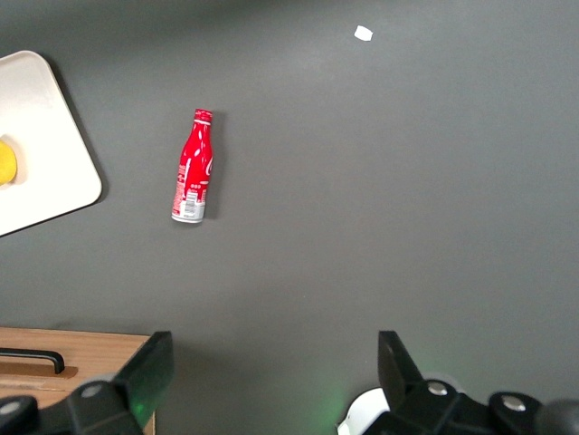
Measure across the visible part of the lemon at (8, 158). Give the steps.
Actual span ≈ 6.0 cm
Opposite edges: (8, 146), (8, 181)
Apparent span = 181 − 146 = 35 px
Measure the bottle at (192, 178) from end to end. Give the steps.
Actual span ≈ 19.3 cm
Opposite edges: (185, 222), (204, 109)
Apparent span = √((204 − 185)² + (222 − 109)²) = 115 px
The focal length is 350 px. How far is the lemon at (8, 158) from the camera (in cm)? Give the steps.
Depth = focal length × actual span / apparent span = 350 × 6.0 / 35 = 60.0 cm
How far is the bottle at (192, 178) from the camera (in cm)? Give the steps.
Depth = focal length × actual span / apparent span = 350 × 19.3 / 115 = 58.7 cm
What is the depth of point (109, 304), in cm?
64.9
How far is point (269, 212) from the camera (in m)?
0.628
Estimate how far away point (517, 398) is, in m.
0.088
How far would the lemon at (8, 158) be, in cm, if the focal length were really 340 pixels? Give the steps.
Depth = focal length × actual span / apparent span = 340 × 6.0 / 35 = 58.3 cm
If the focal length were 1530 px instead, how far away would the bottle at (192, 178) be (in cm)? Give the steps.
Depth = focal length × actual span / apparent span = 1530 × 19.3 / 115 = 256.8 cm
